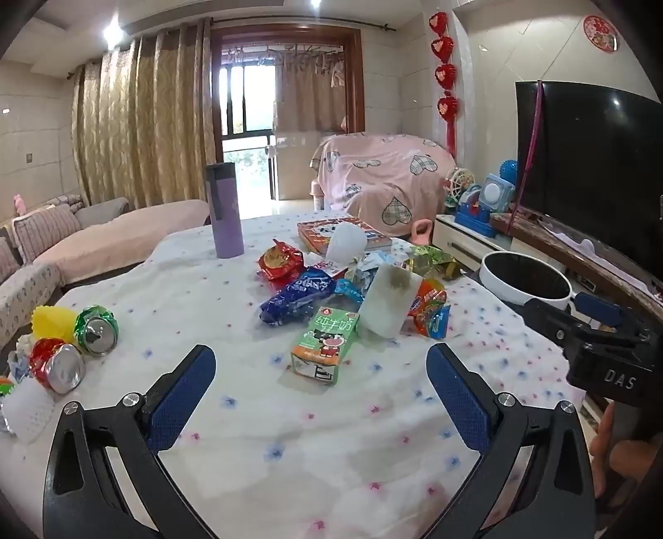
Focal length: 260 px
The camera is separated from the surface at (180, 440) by 0.158 meters.
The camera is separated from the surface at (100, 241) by 1.143 meters.
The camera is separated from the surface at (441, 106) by 1.382 meters.
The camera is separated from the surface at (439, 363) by 0.091 meters.
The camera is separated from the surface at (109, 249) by 1.078 meters.
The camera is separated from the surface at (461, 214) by 1.286 meters.
